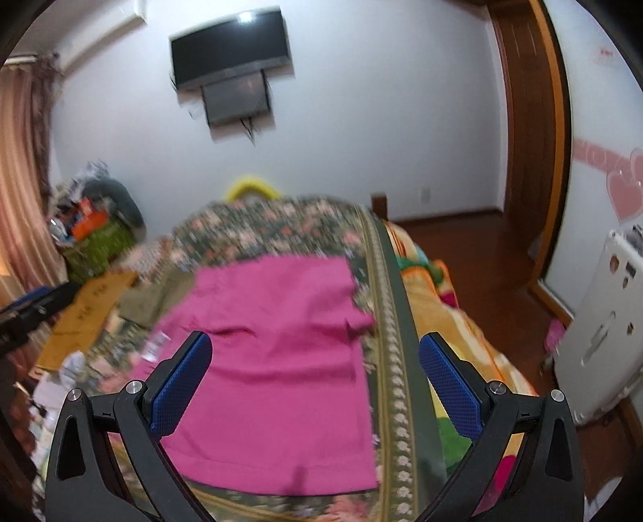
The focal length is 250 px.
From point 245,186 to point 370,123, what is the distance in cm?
92.4

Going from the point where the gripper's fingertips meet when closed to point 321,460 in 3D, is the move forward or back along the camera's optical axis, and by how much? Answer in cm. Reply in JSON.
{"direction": "forward", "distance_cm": 5.3}

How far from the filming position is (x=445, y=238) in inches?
64.89

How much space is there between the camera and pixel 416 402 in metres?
0.237

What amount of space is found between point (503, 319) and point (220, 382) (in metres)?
1.270

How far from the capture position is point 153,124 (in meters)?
1.211

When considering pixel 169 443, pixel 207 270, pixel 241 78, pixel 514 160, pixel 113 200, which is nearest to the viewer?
pixel 169 443

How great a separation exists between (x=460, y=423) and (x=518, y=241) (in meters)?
2.110

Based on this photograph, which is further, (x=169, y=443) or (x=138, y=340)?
(x=138, y=340)

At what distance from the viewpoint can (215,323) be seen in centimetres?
37.6

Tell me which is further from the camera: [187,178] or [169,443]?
[187,178]

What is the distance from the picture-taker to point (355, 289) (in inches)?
17.14

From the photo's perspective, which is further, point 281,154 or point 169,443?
point 281,154

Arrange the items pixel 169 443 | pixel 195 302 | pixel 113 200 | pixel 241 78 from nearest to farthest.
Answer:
pixel 169 443
pixel 195 302
pixel 241 78
pixel 113 200

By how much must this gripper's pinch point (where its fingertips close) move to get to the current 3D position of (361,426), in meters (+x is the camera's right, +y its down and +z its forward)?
(0.049, 0.131, 0.089)

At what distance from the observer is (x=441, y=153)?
1.555 metres

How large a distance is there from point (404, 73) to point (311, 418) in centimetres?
187.9

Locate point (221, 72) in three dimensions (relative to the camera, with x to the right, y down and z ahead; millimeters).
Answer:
(-552, -1159, 1065)

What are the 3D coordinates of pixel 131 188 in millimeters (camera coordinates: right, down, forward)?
(-1348, -571, 1399)

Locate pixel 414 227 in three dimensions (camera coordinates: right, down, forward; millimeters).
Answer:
(787, -311, 1837)

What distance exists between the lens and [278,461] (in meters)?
0.181

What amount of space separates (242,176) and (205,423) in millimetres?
1543

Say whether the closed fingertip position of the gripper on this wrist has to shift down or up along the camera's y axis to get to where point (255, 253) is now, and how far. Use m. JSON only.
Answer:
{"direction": "up", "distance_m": 0.065}

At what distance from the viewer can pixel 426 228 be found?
181.0 cm

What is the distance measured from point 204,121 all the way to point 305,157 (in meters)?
0.719

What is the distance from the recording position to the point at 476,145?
1.526 m

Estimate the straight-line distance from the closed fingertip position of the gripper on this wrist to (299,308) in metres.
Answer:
0.259
